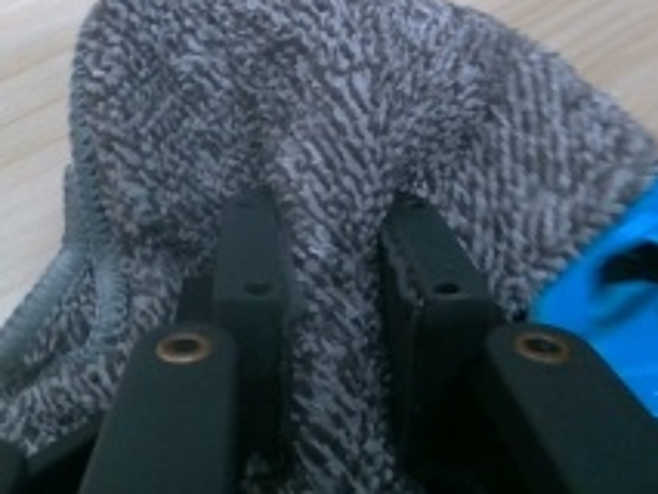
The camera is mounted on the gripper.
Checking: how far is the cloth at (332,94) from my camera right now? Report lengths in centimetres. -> About 9.5cm
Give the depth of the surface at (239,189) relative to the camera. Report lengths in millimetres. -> About 98mm
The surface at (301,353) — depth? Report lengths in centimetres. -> About 8.4cm
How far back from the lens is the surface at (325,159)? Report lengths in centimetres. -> About 9.3cm
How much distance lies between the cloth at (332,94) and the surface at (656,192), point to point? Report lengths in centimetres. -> About 4.8cm
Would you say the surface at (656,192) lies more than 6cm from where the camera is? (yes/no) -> Yes
